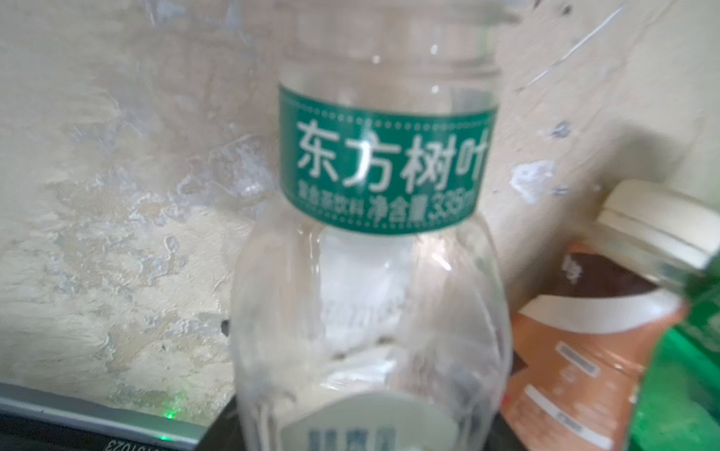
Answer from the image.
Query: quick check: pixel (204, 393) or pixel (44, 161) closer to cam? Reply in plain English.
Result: Of pixel (204, 393) and pixel (44, 161), the shallower in depth is pixel (44, 161).
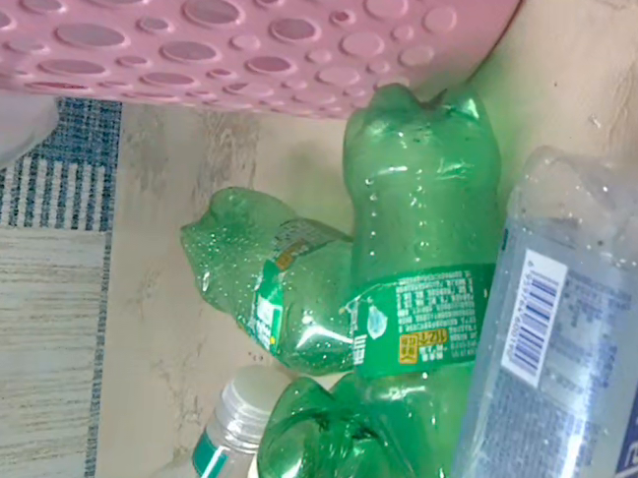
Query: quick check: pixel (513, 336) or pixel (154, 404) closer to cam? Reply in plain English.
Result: Of pixel (513, 336) and pixel (154, 404), the shallower in depth is pixel (513, 336).
